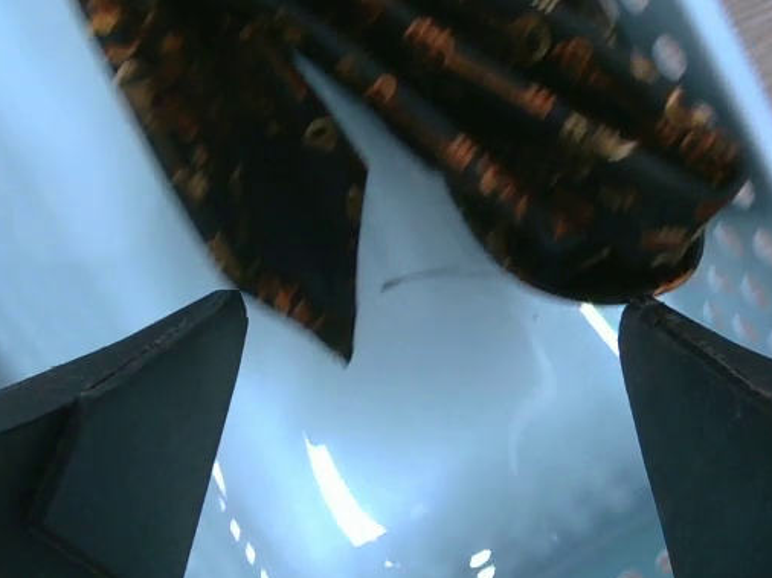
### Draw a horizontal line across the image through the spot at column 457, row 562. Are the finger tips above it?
yes

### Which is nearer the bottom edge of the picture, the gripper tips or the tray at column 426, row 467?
the tray at column 426, row 467

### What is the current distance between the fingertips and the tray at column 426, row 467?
around 8.3 centimetres

